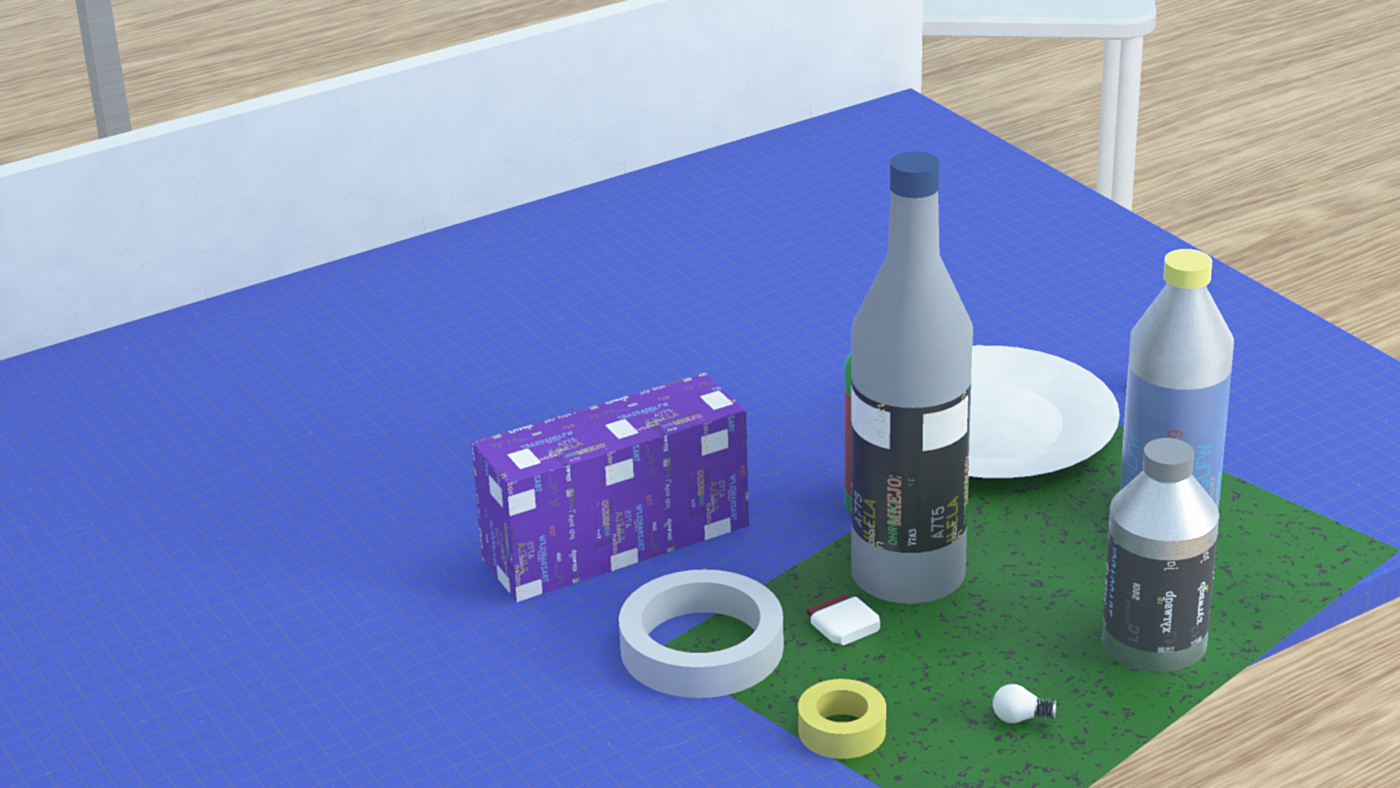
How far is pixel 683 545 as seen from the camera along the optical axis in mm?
1682

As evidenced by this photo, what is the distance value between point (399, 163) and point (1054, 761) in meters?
0.842

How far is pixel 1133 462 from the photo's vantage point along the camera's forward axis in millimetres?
1668

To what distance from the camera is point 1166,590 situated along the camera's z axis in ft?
4.981

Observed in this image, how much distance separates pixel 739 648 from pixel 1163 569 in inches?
10.45

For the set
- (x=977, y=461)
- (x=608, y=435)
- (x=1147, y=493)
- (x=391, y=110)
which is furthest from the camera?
(x=391, y=110)

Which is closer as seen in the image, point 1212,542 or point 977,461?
point 1212,542

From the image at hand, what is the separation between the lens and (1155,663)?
1.548 m

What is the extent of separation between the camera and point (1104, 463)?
1757 mm

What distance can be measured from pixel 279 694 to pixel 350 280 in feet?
1.798

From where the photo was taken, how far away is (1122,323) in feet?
6.327

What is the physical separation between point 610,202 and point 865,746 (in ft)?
2.527

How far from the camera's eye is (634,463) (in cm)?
162.9

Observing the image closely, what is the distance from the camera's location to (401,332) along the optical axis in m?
1.951

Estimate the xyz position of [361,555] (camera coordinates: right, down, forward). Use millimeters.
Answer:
(-231, 110, 1687)

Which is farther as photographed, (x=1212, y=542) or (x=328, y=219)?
(x=328, y=219)

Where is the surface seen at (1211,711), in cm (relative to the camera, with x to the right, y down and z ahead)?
(55.4, 34.4, 268.2)
